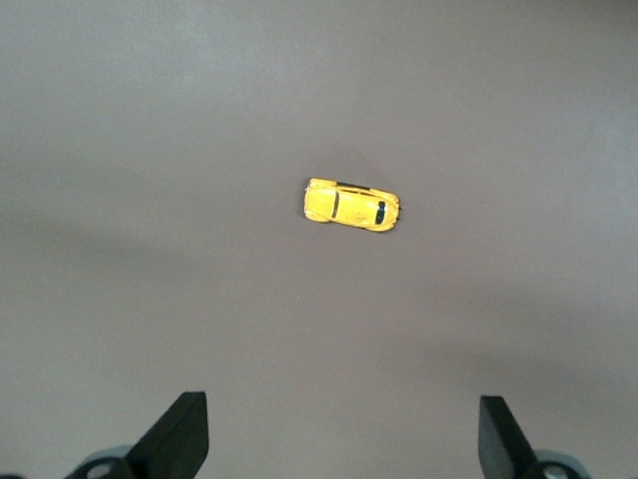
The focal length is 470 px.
What is the longest dimension of the yellow beetle car seen at (344,204)?
10.5 cm
Does the yellow beetle car seen at (344,204) surpass 10 cm in width? Reply YES or NO.
NO
